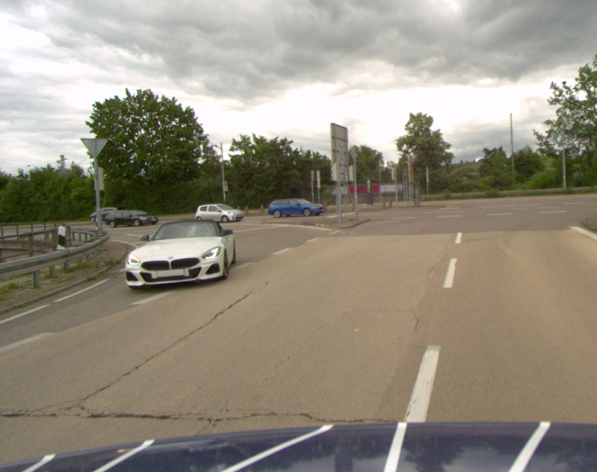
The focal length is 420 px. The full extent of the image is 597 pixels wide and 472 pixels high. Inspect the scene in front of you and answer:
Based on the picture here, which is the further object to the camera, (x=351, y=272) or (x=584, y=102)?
(x=584, y=102)

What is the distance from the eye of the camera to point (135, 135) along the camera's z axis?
61.4m

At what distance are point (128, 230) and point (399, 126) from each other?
98.1 ft

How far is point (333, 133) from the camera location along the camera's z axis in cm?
2384

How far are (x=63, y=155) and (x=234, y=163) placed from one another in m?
38.3

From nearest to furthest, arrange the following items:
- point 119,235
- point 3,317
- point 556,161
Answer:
point 3,317 → point 119,235 → point 556,161

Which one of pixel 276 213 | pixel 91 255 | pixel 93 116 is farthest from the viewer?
pixel 93 116

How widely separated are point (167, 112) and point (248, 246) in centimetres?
4622

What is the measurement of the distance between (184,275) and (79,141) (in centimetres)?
1163

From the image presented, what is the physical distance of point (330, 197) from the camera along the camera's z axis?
59.3m

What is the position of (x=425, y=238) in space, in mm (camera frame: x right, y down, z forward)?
(4706, 99, 14950)

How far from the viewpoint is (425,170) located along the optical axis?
46083 mm

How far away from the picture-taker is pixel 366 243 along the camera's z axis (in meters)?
15.2

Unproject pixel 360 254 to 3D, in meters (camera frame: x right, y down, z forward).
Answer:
(1.97, 0.56, 12.72)

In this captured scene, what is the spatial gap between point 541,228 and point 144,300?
13.3 metres

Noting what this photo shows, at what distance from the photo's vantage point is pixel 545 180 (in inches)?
1567

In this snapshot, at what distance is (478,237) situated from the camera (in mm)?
13576

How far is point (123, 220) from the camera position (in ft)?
131

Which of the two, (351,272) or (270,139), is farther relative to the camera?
(270,139)

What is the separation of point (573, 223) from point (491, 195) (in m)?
27.4

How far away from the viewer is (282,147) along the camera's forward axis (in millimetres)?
52261

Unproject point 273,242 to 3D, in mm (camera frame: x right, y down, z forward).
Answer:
(-825, 256, 18226)

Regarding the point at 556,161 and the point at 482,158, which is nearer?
the point at 556,161
